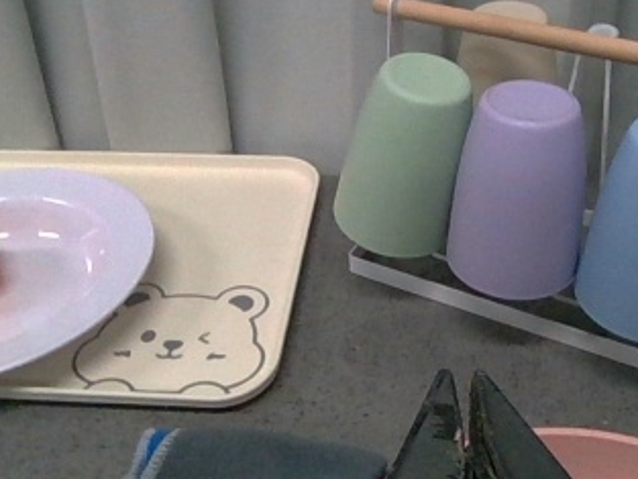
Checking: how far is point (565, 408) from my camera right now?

From the lens, point (565, 408) is about 460 millimeters away.

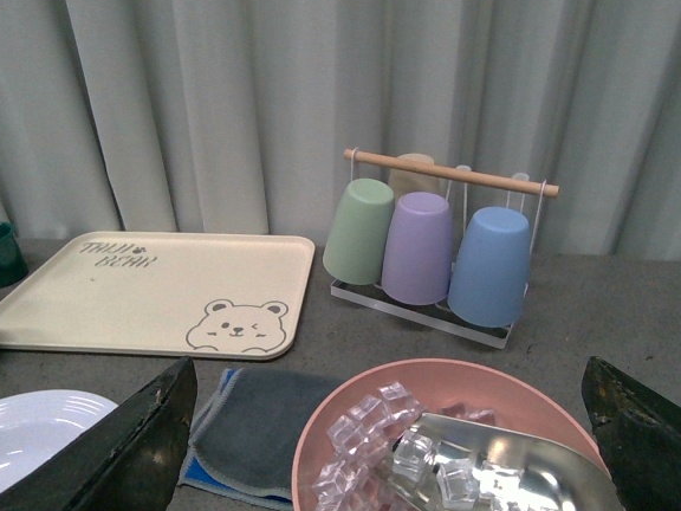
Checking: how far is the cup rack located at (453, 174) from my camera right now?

From the lens, the cup rack located at (453, 174) is about 546 millimeters away.

